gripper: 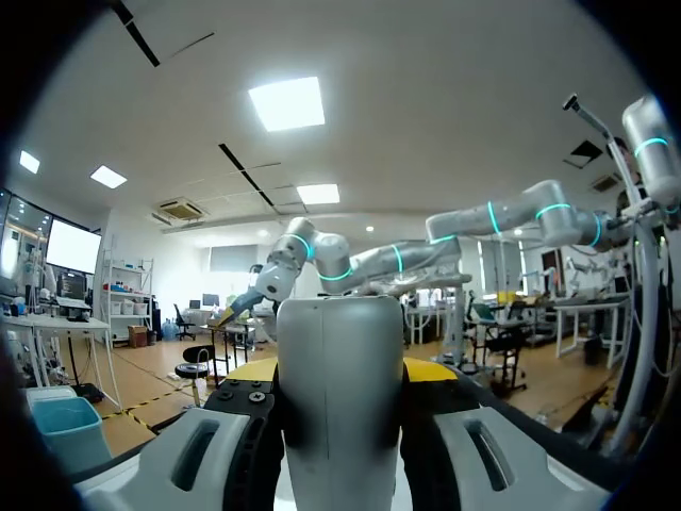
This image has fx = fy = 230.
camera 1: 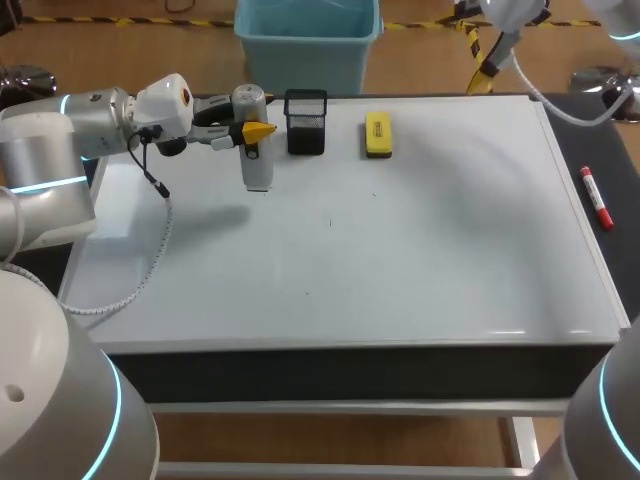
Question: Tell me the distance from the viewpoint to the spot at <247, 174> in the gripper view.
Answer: 2.620 m.

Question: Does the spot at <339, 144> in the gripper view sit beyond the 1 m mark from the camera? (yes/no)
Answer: Yes.

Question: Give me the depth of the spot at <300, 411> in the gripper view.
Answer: 0.071 m.

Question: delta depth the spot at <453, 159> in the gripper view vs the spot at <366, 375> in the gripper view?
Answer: 2.296 m.

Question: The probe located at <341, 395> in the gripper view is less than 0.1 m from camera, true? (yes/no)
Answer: Yes.

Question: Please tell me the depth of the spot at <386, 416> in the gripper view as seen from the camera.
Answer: 0.072 m.

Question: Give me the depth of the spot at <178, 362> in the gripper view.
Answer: 2.434 m.

